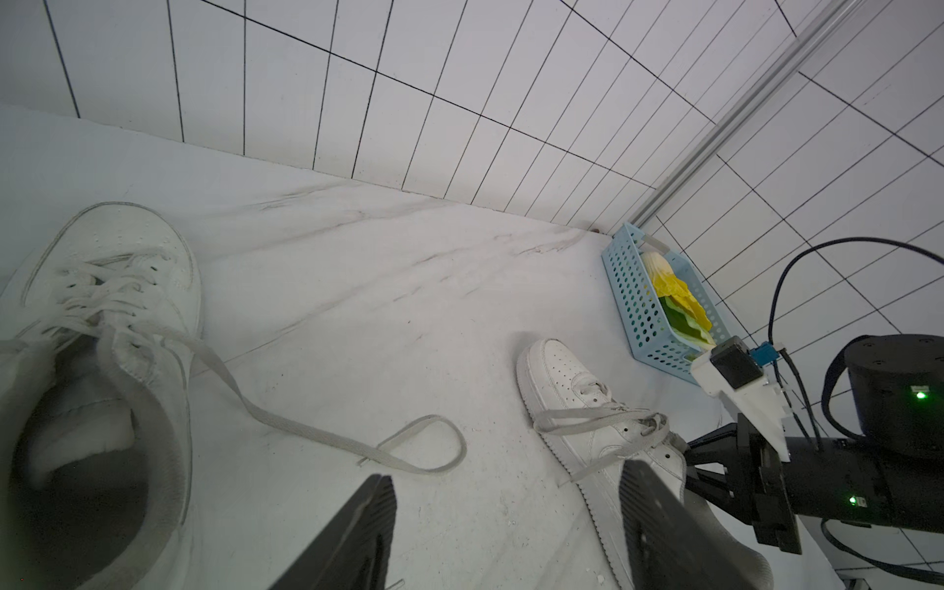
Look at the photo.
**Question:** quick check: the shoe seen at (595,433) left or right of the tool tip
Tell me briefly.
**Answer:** Hmm, right.

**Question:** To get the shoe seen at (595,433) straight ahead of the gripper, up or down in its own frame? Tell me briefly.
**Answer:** You'd move down.

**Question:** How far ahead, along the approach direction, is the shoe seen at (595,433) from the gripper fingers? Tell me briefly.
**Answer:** 174 mm or so.

